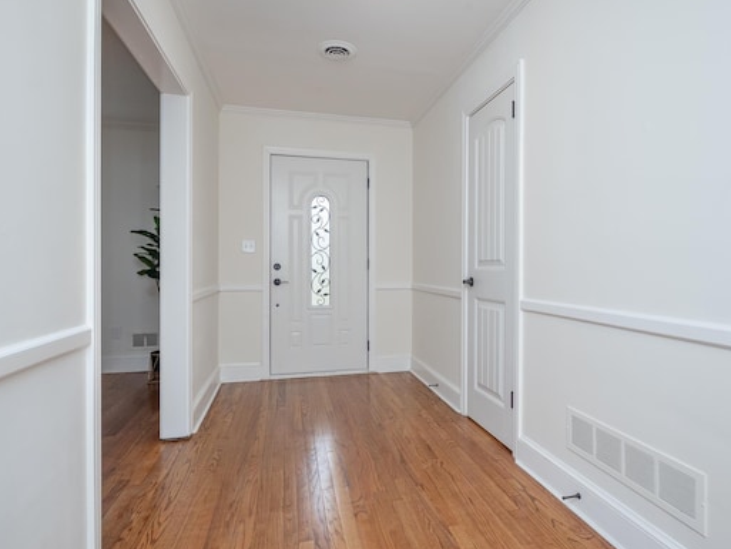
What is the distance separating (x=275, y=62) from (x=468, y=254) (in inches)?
74.6

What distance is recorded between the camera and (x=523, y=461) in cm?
215

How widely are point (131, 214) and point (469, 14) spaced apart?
3.57 metres

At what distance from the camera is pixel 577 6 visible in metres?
1.73

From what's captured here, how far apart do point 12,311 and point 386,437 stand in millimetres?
2031

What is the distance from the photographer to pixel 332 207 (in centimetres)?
401

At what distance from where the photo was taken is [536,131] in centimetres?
206

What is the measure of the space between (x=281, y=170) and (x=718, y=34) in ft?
10.9

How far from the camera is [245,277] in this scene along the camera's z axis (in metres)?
3.87

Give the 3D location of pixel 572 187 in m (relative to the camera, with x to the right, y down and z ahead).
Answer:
(0.93, -0.39, 1.80)

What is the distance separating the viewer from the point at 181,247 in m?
2.64

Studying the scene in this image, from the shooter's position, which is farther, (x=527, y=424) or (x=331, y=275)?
(x=331, y=275)

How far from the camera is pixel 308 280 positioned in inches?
157

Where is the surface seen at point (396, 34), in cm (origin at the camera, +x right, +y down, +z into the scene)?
(20, -148, 253)

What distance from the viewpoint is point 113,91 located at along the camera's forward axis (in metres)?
3.41

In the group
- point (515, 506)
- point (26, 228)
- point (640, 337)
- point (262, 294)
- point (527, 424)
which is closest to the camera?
point (26, 228)

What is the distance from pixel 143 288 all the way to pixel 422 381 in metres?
2.85

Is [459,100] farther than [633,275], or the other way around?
[459,100]

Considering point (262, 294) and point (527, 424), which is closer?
point (527, 424)

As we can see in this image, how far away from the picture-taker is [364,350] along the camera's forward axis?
13.5ft

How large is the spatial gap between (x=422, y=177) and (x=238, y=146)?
1.69 meters

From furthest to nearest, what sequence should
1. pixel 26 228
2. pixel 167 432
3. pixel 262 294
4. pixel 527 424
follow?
1. pixel 262 294
2. pixel 167 432
3. pixel 527 424
4. pixel 26 228

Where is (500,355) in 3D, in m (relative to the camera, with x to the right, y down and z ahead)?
(0.82, 0.49, 2.49)
